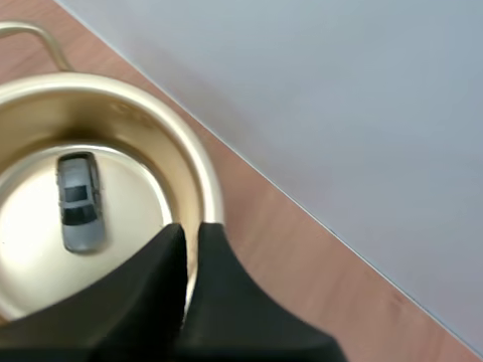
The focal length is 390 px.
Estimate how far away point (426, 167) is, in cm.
19.0
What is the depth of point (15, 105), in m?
0.217
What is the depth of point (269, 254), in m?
0.292
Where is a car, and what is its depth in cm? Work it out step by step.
Pixel: (77, 172)
Edges: (74, 153), (86, 253)
Span in pixels = sqrt((86 - 74)^2 + (253 - 153)^2) = 101 px
Physical span: about 6.7 cm
Depth = focal length * physical span / span in pixels = 390 * 6.7 / 101 = 25.9 cm
